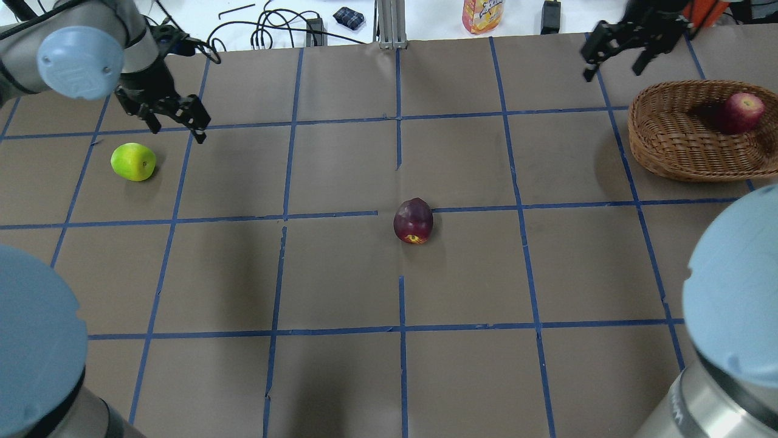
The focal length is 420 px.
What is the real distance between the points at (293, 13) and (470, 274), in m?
0.94
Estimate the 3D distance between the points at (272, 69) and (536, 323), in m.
0.85
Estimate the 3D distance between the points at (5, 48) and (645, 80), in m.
1.15
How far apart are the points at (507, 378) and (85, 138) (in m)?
1.08
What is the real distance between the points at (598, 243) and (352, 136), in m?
0.56
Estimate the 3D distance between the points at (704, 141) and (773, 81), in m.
0.27
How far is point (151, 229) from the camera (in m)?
0.90
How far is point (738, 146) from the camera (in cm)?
88.1
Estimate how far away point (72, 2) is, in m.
0.48
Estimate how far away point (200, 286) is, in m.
0.84
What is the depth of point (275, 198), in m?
0.91
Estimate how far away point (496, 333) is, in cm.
77.4
